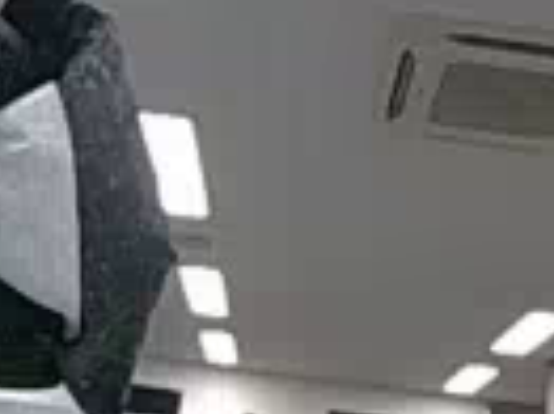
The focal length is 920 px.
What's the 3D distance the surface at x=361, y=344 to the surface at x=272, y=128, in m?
3.249
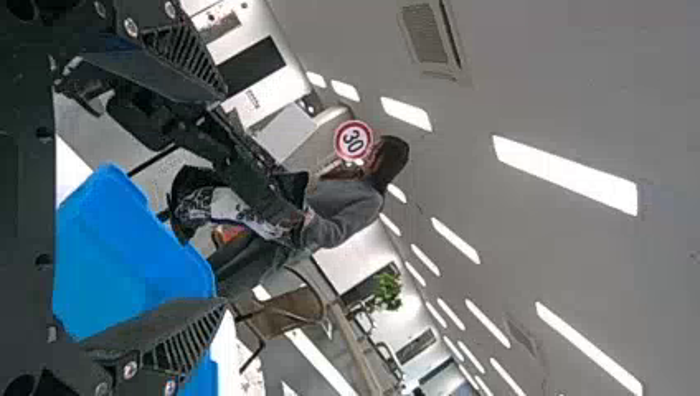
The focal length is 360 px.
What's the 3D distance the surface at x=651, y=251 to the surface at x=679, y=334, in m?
0.774
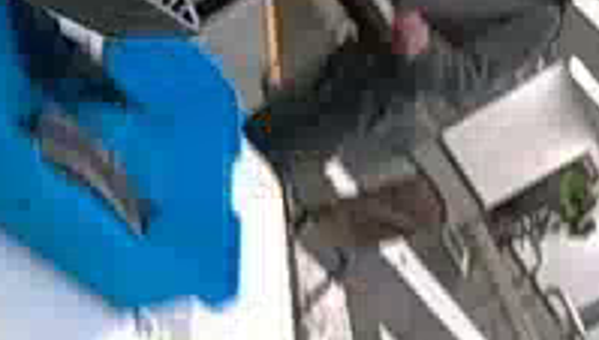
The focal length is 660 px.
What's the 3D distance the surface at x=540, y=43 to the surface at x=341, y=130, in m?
0.574
